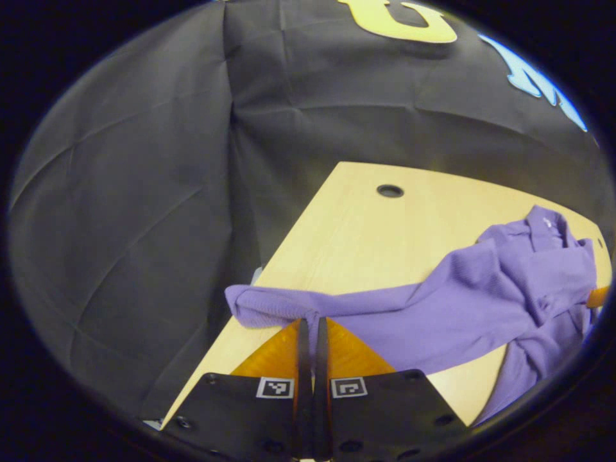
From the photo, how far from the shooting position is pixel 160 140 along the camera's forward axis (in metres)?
0.45

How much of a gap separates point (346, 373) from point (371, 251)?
221 mm

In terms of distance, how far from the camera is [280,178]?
79.8cm

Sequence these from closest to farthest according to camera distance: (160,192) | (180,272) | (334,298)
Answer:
1. (334,298)
2. (160,192)
3. (180,272)

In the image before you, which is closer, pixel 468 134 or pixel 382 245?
pixel 382 245

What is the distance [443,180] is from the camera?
0.43m

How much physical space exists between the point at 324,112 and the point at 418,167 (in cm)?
33.9

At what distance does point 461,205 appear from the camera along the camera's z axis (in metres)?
0.34

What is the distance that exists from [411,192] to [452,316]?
31.7 cm

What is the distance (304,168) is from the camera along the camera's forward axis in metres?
0.71

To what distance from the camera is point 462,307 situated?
0.17m

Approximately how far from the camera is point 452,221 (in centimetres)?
30.4

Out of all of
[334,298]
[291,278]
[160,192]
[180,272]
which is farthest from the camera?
[180,272]

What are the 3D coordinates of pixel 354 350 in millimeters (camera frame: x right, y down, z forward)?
(26, 77, 96)

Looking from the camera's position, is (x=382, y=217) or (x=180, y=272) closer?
(x=382, y=217)

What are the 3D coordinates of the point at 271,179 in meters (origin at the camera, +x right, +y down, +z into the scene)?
(-0.153, -0.241, 0.819)

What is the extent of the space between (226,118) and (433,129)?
27.82 inches

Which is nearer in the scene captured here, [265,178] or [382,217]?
[382,217]

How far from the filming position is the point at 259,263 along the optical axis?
1.03 meters

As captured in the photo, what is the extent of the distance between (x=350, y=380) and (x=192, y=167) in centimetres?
73.4

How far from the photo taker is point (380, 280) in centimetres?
23.4

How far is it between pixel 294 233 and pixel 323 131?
442 millimetres

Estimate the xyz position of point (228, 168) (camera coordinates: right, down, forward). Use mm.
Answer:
(-319, -285, 742)
